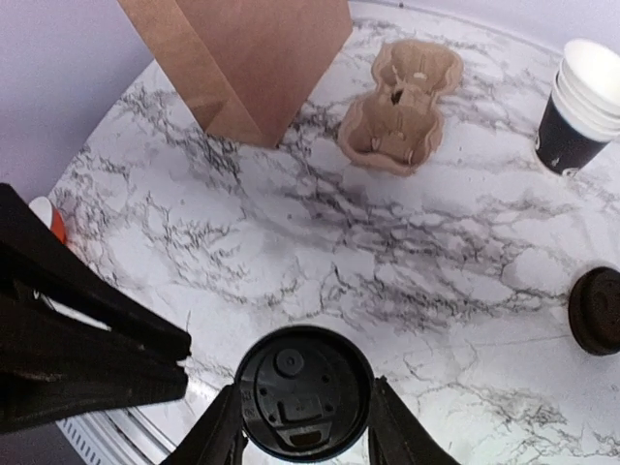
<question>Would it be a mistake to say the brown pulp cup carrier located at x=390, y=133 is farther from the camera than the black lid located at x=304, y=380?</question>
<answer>No</answer>
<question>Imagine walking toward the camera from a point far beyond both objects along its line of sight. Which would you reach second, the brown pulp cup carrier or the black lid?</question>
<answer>The black lid</answer>
